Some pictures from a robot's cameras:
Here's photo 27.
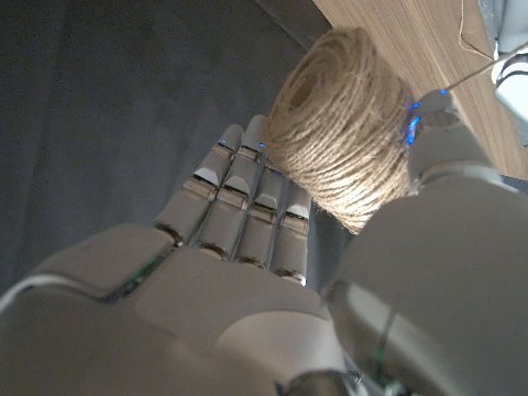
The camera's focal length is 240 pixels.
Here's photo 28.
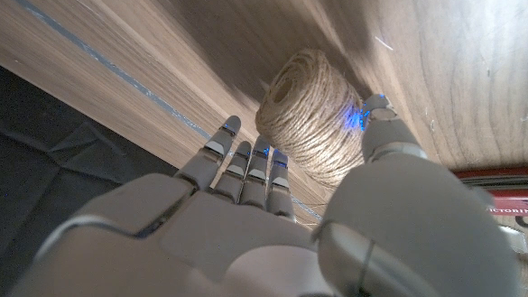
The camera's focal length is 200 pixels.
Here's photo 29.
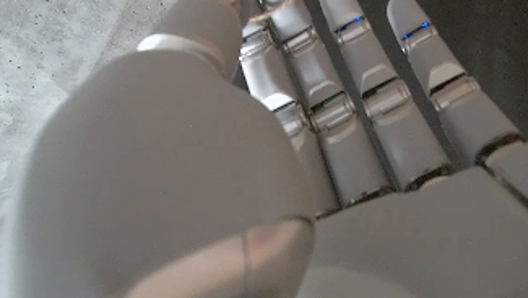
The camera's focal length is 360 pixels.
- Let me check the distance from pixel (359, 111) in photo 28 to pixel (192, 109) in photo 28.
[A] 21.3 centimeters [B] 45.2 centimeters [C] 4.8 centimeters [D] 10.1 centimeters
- A
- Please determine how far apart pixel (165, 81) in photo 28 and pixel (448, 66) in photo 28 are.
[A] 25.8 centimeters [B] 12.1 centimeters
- A
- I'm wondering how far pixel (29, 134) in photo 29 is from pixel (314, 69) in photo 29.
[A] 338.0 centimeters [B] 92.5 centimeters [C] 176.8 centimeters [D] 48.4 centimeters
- B
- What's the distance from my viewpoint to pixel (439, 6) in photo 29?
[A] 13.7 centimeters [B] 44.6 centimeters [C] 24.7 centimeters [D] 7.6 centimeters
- B
